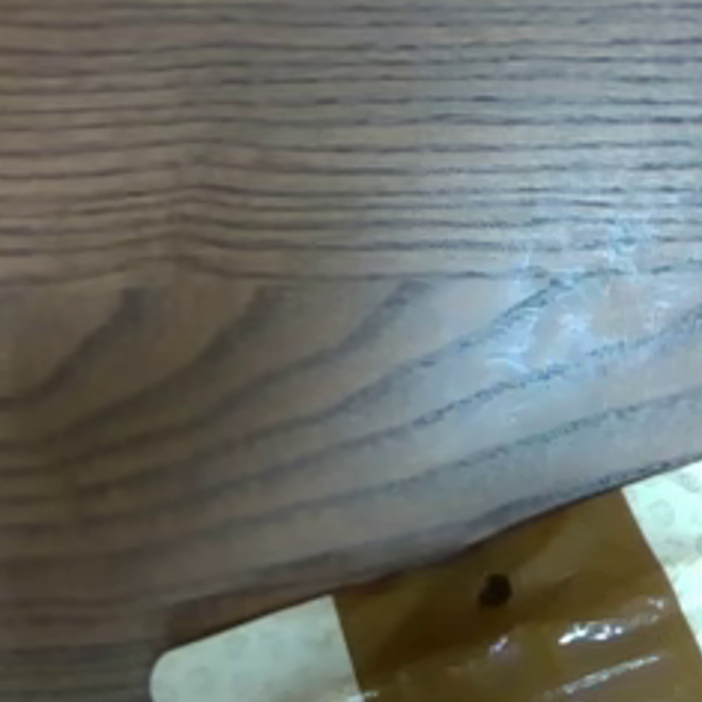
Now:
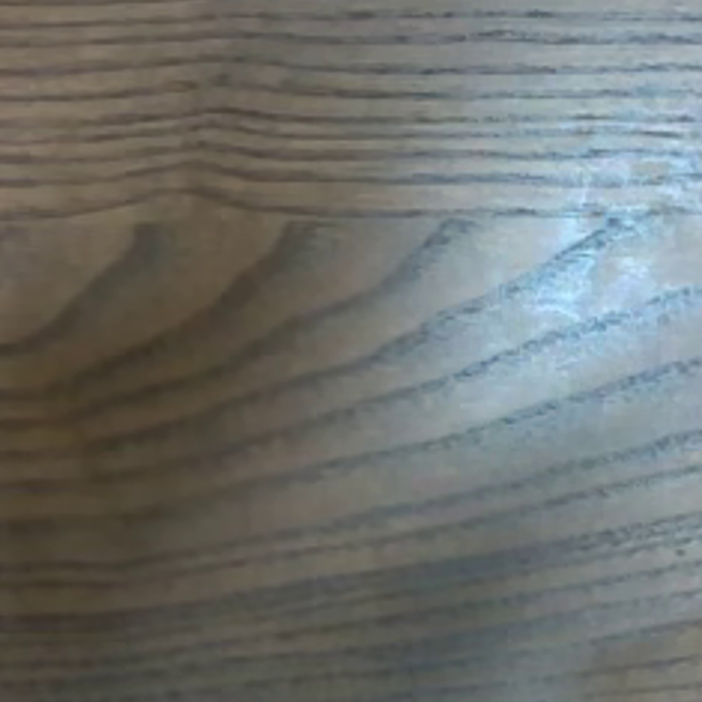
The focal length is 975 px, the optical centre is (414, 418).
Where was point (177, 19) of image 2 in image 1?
[160, 106]
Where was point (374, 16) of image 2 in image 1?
[337, 102]
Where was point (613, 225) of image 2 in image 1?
[555, 285]
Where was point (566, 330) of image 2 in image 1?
[513, 380]
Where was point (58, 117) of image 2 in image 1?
[52, 194]
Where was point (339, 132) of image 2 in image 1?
[306, 205]
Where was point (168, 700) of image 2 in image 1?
out of view
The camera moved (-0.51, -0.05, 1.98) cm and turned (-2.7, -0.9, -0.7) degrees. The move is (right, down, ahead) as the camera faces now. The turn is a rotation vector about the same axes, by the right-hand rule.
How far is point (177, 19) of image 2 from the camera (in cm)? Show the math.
Match in image 1: (160, 106)
Lens distortion: small
With the camera's turn undone = (160, 106) rotated by (2.7, 0.9, 0.7) degrees = (176, 53)
Shift in y = 53 - 19 = 34 px
Pixels from centre = 53 - 418 = -365 px
Depth = (focal length × move down - pixels from centre × move ahead) / shift = (975 × (-0.05) - (-365) × 1.98) / 34 = (-48.75 - (-722.7)) / 34 = 673.95 / 34 = 19.8 cm
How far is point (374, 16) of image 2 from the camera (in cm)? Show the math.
Match in image 1: (337, 102)
Lens distortion: small
With the camera's turn undone = (337, 102) rotated by (2.7, 0.9, 0.7) degrees = (355, 50)
Shift in y = 50 - 16 = 34 px
Pixels from centre = 50 - 418 = -368 px
Depth = (focal length × move down - pixels from centre × move ahead) / shift = (975 × (-0.05) - (-368) × 1.98) / 34 = (-48.75 - (-728.64)) / 34 = 679.89 / 34 = 20.0 cm
